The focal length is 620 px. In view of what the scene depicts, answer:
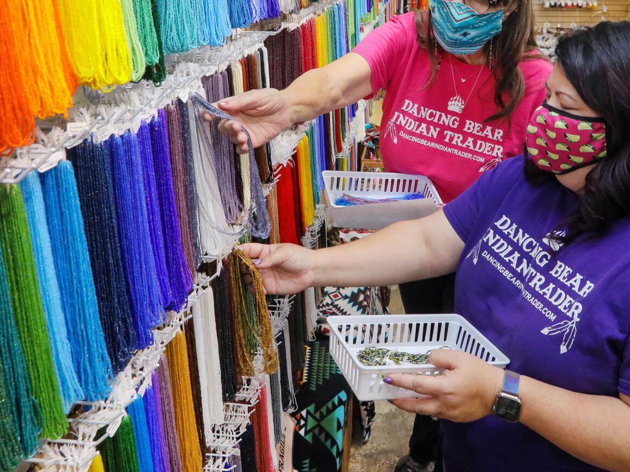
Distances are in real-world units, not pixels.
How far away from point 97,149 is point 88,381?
1.05 ft

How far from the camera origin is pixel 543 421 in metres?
1.12

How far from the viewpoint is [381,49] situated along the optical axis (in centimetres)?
194

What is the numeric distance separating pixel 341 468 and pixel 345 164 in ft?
5.09

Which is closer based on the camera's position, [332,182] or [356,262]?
[356,262]

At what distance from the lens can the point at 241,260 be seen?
4.71 ft

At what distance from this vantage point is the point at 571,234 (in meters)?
1.18

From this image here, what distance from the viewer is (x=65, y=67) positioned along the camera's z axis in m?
0.80

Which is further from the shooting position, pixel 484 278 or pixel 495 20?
pixel 495 20

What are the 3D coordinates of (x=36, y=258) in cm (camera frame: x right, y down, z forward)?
(-34, 3, 78)

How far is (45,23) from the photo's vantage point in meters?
0.75

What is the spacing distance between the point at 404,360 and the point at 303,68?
1.12m

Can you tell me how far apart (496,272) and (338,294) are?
1.41m

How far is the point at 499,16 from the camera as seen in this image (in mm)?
1705

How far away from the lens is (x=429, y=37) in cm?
189

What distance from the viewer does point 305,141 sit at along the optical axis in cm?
216

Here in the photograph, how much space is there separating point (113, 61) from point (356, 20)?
2.58 m

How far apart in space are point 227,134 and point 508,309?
69 centimetres

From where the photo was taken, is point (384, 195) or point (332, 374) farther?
point (332, 374)

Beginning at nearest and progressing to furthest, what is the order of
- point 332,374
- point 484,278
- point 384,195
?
point 484,278
point 384,195
point 332,374

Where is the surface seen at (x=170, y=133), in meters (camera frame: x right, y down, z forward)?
(-0.25, -0.18, 1.07)

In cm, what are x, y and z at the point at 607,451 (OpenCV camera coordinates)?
(51, 37, 107)

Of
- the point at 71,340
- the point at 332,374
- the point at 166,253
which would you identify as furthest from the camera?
the point at 332,374
